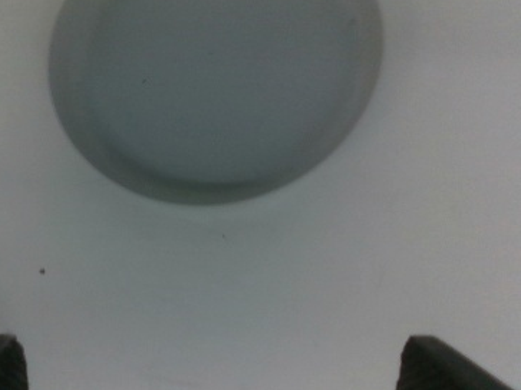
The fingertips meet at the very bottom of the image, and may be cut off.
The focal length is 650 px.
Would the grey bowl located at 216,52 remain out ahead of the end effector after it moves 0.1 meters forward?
yes
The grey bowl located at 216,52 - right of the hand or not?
yes
